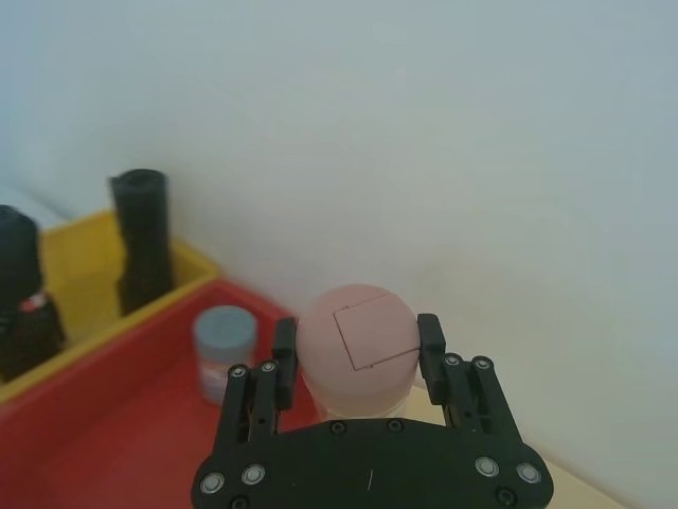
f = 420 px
Camera distance of the point at (119, 98)?
[A] 42.5 cm
[B] 15.4 cm
[C] 25.6 cm
[D] 9.2 cm
[A]

which of the point at (610, 97) and the point at (396, 478) does the camera see from farther away
[A] the point at (610, 97)
[B] the point at (396, 478)
[A]

How far off is the point at (613, 414) from whoever took this picture?
[A] 45.7 cm
[B] 15.8 cm
[C] 26.9 cm
[C]

Now determine: the point at (428, 206) or the point at (654, 68), which is farther from the camera?
[A] the point at (654, 68)
[B] the point at (428, 206)
[B]

So is the point at (137, 334) further from the camera than 60 cm, would you say?
[A] No
[B] Yes
[A]

Estimate the distance that separates the point at (137, 334) and the point at (428, 206).
[A] 12.1 cm
[B] 25.5 cm
[C] 5.7 cm
[D] 54.1 cm
[B]

